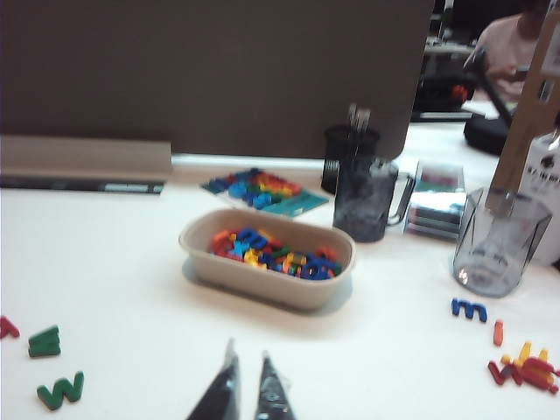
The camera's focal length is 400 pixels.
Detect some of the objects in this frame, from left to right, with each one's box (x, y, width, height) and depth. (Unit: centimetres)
- beige plastic tray: [179, 209, 176, 101]; 45.3 cm
- black mesh pen holder: [321, 124, 59, 70]; 62.9 cm
- dark glass mug: [333, 155, 82, 87]; 49.3 cm
- clear plastic cup: [453, 189, 98, 109]; 40.5 cm
- black desk lamp: [464, 46, 49, 110]; 90.3 cm

